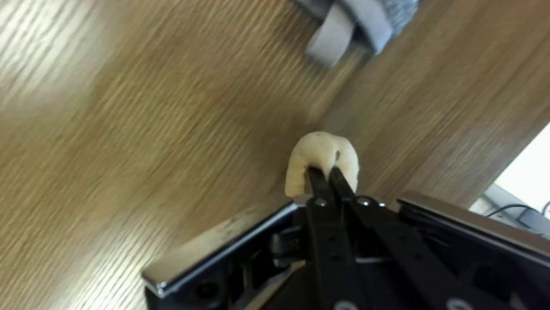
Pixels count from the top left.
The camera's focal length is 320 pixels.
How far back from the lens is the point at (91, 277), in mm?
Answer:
200mm
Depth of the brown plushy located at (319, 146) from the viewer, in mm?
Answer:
177mm
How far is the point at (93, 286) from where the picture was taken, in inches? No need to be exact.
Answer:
8in
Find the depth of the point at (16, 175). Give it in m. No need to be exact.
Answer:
0.17m
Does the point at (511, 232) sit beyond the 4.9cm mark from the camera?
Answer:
Yes
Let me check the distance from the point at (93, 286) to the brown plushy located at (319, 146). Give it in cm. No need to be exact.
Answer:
17cm
